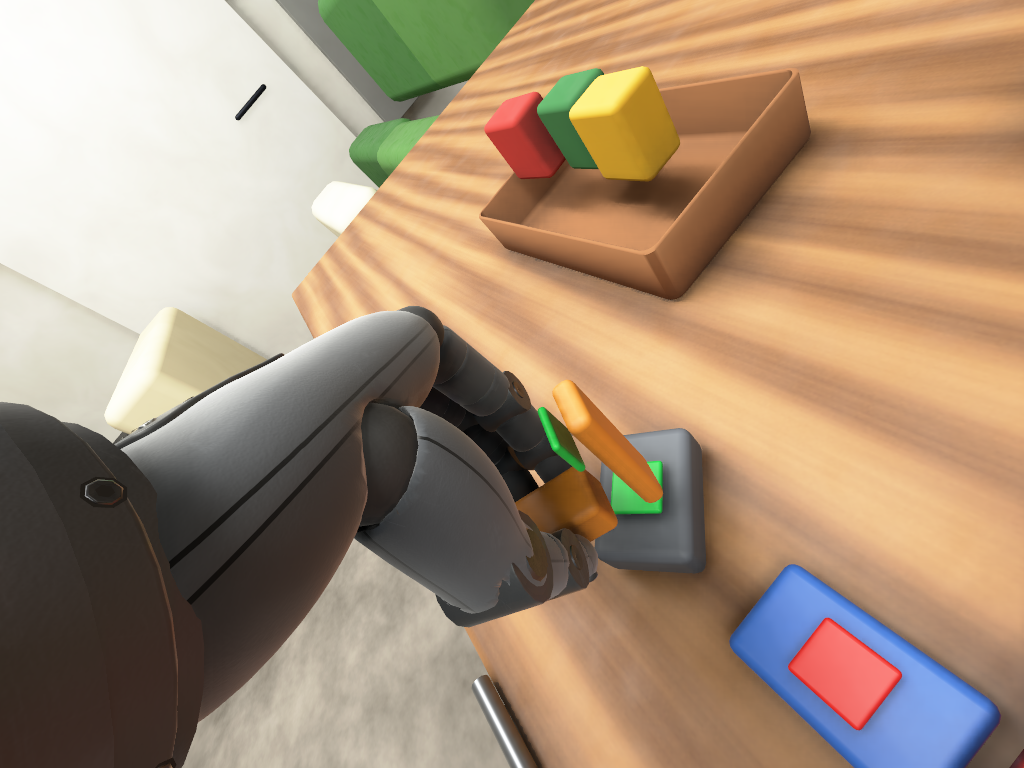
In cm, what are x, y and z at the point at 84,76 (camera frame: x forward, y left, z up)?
(209.9, 199.3, 143.4)

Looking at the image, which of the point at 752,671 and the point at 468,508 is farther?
the point at 752,671

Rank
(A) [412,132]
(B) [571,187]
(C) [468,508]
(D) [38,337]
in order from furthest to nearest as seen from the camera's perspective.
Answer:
(D) [38,337]
(A) [412,132]
(B) [571,187]
(C) [468,508]

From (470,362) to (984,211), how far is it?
240 mm

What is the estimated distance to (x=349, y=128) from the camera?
2.787 metres

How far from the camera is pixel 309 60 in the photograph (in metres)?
2.562

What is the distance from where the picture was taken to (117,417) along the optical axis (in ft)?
5.546

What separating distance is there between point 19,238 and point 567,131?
3.129m

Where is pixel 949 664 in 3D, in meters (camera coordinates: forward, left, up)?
(0.140, -0.136, -0.087)

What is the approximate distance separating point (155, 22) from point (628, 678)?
3.207 meters

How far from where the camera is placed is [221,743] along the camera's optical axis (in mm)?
1534

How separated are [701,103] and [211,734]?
2261 millimetres

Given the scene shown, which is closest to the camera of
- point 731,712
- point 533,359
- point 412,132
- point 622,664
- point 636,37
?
point 731,712

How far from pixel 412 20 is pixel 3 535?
5.534 feet

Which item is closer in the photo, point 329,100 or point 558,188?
point 558,188

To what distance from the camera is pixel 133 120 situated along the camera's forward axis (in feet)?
7.333

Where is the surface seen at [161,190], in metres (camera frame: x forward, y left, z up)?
(2.388, 1.859, 1.026)

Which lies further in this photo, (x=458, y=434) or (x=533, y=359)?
(x=533, y=359)

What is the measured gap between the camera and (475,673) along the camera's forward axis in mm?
1098

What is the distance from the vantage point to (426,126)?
4.933 ft

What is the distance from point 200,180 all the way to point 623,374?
301.1 cm

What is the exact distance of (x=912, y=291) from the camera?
0.201 metres

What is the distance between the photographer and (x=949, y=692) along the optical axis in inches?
5.01
